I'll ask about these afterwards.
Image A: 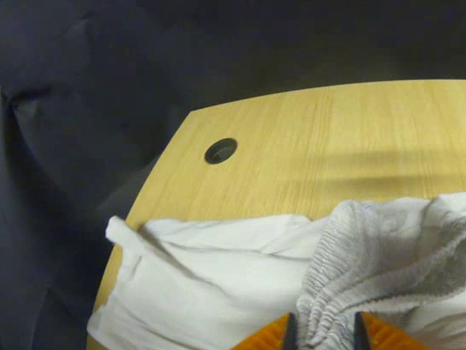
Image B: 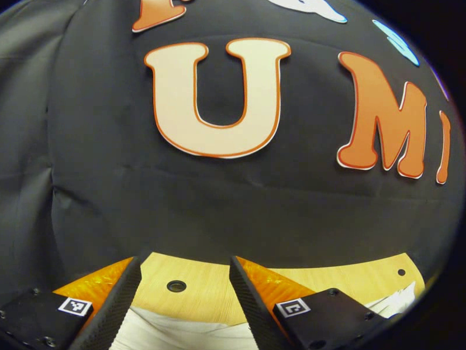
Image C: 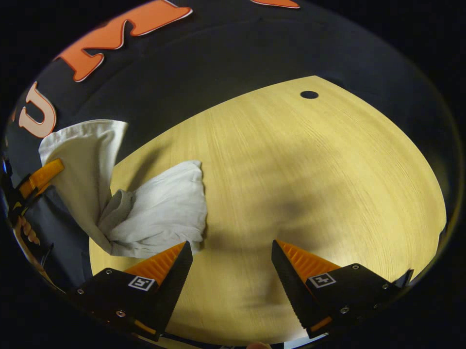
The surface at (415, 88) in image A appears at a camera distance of 322 mm.
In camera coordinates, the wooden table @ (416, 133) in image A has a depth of 268 mm.
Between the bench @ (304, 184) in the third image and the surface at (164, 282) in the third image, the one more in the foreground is the surface at (164, 282) in the third image.
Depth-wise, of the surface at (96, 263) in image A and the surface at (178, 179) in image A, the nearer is the surface at (178, 179) in image A.
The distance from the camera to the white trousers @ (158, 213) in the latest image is 264 mm.
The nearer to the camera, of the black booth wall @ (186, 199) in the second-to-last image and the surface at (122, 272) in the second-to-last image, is the surface at (122, 272) in the second-to-last image.
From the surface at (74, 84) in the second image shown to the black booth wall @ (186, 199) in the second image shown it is 484 mm.
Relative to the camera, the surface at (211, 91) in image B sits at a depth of 363 mm.
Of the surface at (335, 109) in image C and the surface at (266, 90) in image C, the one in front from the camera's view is the surface at (335, 109) in image C.
